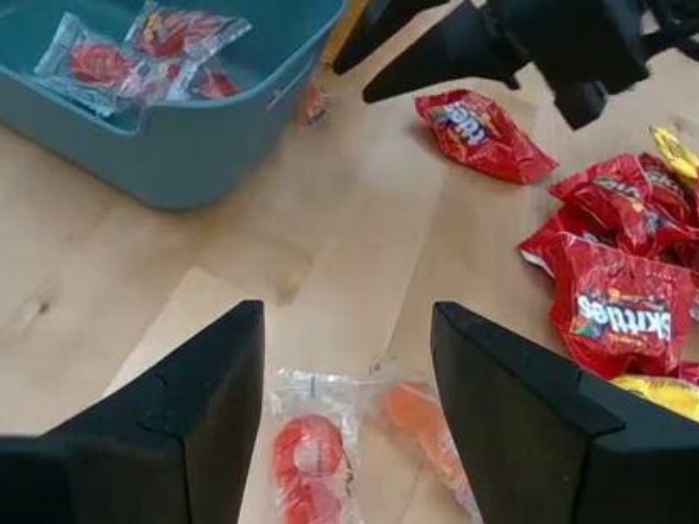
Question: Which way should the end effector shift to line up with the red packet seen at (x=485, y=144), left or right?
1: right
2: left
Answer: 1

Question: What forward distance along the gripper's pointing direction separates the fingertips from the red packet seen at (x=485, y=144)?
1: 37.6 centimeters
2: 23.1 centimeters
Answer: 2

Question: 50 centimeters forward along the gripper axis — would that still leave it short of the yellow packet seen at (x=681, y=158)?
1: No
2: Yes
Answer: 1

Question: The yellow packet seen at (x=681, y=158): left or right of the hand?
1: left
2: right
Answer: 2

